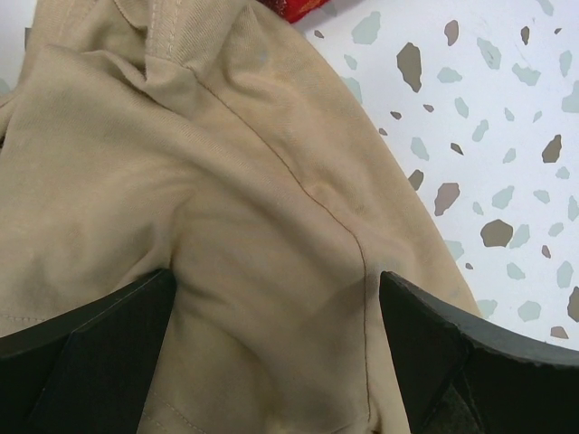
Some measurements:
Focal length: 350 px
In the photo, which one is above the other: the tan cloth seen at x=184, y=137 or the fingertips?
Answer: the tan cloth seen at x=184, y=137
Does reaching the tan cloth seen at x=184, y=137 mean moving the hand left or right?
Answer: left
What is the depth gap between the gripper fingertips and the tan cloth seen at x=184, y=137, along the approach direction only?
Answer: approximately 43 millimetres
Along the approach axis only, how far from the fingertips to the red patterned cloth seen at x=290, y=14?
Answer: approximately 94 millimetres
